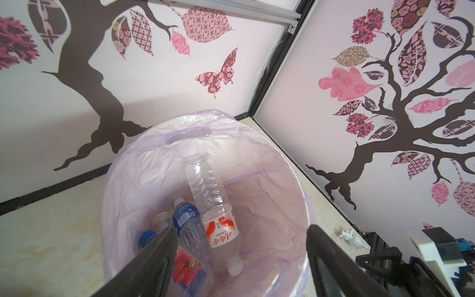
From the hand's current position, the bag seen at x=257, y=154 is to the right.
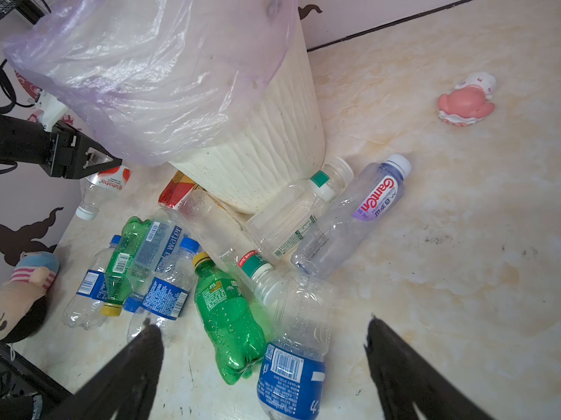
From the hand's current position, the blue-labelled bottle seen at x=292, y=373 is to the right.
